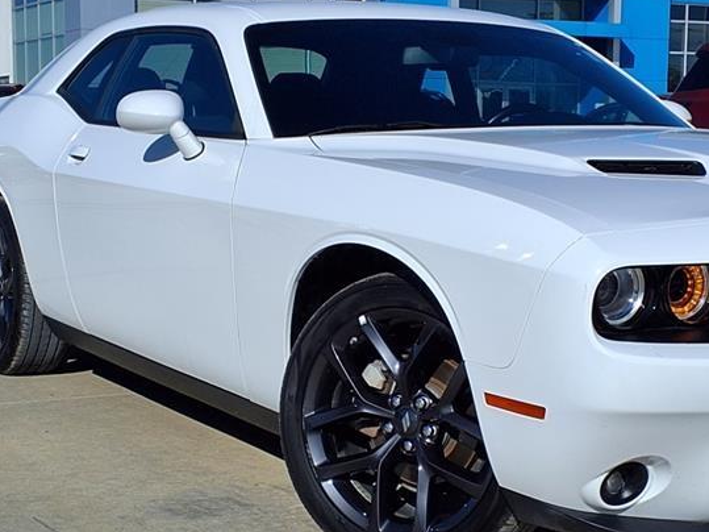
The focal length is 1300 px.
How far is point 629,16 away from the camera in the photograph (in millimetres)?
33948

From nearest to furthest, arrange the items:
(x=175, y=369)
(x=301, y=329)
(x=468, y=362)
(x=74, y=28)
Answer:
(x=468, y=362)
(x=301, y=329)
(x=175, y=369)
(x=74, y=28)

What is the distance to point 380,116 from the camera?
13.7 ft

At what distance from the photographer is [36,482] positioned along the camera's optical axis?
167 inches

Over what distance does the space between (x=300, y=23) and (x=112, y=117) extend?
34.1 inches

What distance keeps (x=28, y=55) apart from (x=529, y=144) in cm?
3191

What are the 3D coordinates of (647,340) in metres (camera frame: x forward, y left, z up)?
(2.80, -0.63, -0.16)

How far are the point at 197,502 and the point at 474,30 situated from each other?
198 cm

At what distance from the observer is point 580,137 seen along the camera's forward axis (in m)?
4.00

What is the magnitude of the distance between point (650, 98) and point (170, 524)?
2400 mm

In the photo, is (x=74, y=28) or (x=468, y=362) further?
(x=74, y=28)

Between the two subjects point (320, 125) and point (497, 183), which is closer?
point (497, 183)

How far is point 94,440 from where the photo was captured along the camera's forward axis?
4.77m

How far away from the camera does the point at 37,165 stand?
16.7 ft

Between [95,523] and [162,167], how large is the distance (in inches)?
45.8

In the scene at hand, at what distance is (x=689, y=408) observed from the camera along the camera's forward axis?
108 inches

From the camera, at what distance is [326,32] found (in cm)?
445

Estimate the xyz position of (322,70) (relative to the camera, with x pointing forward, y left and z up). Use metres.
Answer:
(4.30, 0.10, 0.65)

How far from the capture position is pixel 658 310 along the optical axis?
112 inches

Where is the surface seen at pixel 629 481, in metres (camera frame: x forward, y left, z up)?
(2.91, -0.62, -0.48)

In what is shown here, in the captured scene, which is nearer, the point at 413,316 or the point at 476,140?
the point at 413,316

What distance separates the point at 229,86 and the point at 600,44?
31.3 metres

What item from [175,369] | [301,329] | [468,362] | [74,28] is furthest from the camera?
[74,28]
